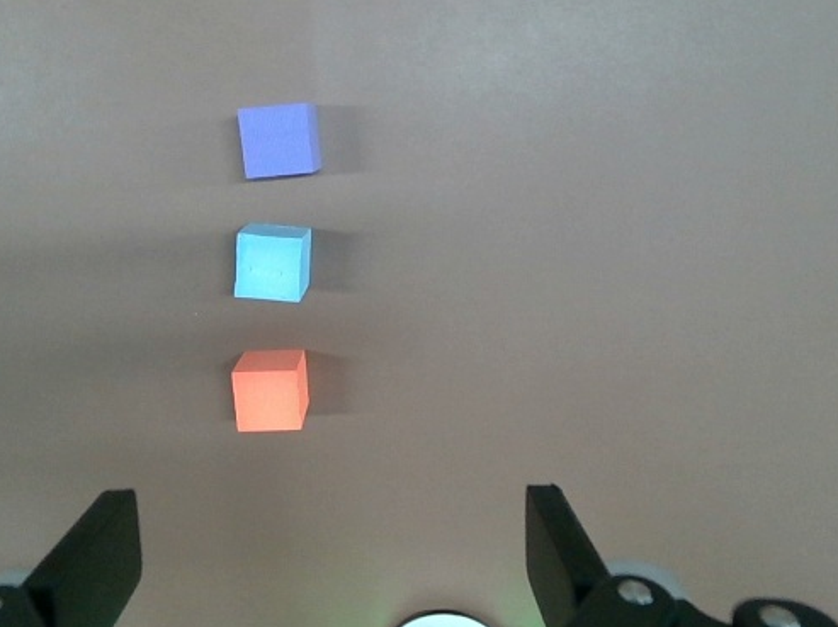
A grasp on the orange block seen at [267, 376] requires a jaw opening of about 6.9 cm.
